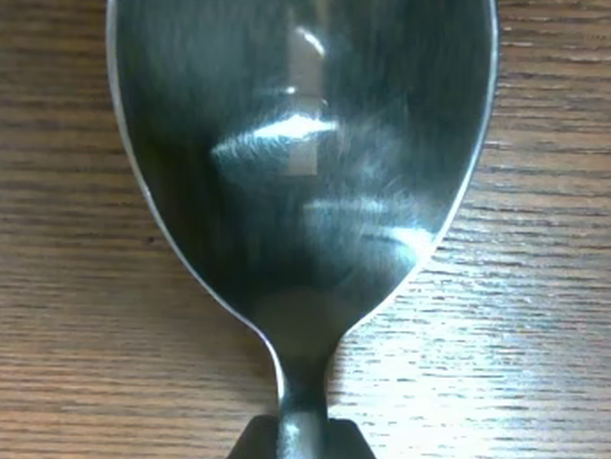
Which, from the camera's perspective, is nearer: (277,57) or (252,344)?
(277,57)

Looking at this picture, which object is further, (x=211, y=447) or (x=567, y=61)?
(x=211, y=447)

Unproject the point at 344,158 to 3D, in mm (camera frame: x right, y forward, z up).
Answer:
(5, 78, 10)

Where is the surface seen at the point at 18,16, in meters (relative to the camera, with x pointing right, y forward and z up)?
(-0.036, 0.072, 0.027)

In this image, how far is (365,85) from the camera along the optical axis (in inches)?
2.88

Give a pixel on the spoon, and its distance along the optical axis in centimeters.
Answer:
[301,147], 7.7 centimeters

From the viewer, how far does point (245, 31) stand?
7.0 cm

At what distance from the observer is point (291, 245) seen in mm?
83

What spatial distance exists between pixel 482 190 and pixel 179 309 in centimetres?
5.0

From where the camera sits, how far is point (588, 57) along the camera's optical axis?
7.5 centimetres

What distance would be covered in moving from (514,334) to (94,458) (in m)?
0.081

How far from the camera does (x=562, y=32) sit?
7.3 centimetres

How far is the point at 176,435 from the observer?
0.106m

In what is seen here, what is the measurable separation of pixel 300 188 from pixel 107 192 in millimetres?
28

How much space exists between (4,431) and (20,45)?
72 mm

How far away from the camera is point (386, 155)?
3.04 inches

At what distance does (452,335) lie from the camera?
0.096 metres
